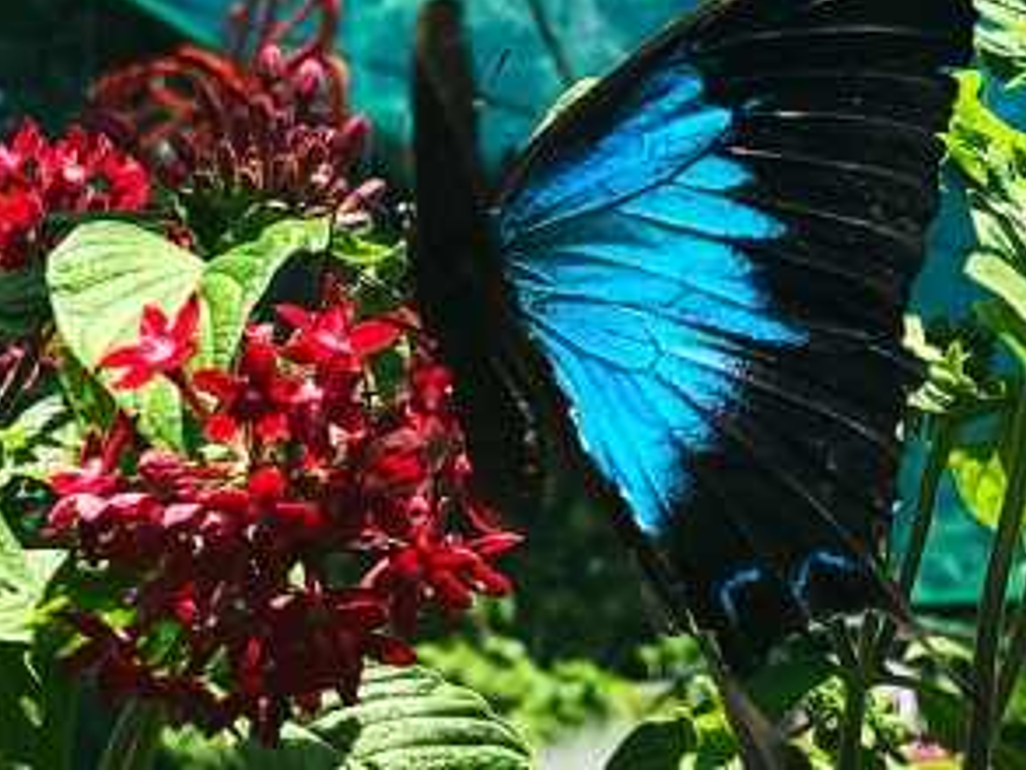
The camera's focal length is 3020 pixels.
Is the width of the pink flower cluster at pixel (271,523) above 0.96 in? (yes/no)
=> Yes
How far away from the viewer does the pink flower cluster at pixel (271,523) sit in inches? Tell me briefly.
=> Maybe 15.5 in.
